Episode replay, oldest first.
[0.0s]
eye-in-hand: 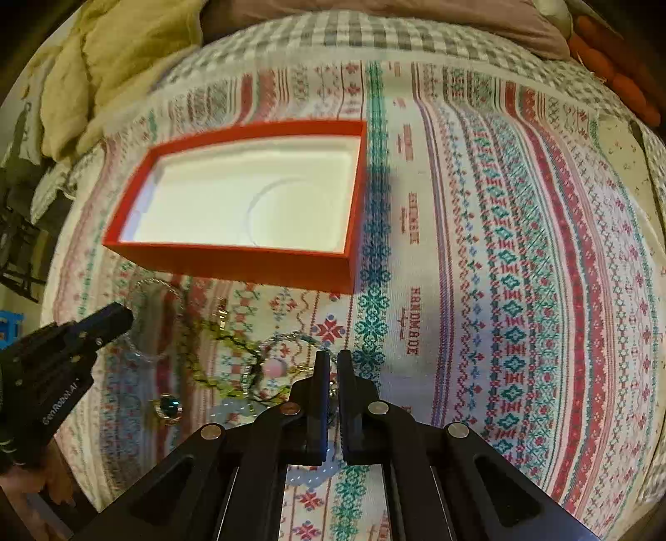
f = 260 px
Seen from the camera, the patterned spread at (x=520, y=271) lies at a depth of 0.163 m.
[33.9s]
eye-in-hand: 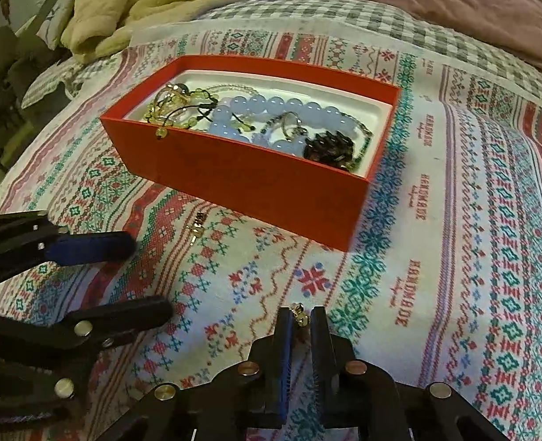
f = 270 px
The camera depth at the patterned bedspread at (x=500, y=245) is 0.125 m.
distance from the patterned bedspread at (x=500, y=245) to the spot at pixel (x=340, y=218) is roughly 0.111 m
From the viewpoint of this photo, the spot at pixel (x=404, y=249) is 0.137 m away.
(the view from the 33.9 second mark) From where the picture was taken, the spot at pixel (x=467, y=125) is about 0.184 m away.
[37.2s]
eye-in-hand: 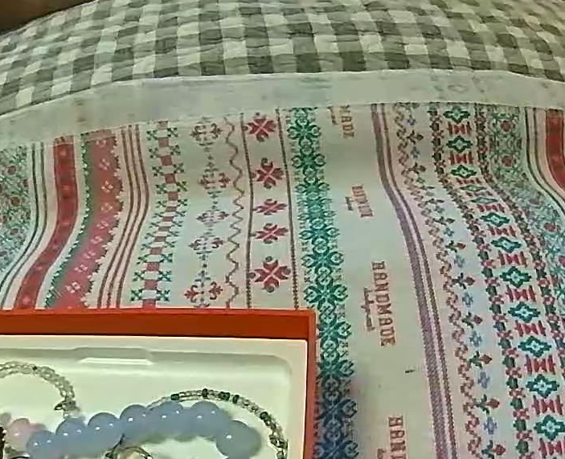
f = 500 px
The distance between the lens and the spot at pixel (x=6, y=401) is 0.157 m.
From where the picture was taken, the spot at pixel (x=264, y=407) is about 0.154 m away.
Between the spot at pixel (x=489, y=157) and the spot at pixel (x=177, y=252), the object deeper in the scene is the spot at pixel (x=489, y=157).
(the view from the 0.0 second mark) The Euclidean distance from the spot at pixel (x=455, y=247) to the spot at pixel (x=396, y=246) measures 0.046 m.
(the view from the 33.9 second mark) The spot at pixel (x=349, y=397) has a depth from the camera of 0.066 m.
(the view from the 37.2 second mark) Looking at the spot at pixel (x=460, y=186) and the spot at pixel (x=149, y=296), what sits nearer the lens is the spot at pixel (x=149, y=296).
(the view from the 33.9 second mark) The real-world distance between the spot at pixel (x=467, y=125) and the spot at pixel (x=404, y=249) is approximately 0.149 m.
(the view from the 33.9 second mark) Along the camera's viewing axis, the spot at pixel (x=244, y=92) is 0.179 m out.
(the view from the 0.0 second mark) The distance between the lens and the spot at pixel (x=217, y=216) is 0.180 m.
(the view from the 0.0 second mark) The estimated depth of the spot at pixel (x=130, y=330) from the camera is 0.189 m.
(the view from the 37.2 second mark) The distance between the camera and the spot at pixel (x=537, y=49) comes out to 0.333 m.
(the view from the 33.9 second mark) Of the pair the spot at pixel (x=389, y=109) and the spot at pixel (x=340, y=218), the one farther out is the spot at pixel (x=389, y=109).
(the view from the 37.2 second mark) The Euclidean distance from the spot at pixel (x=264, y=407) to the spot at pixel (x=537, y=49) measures 0.342 m.
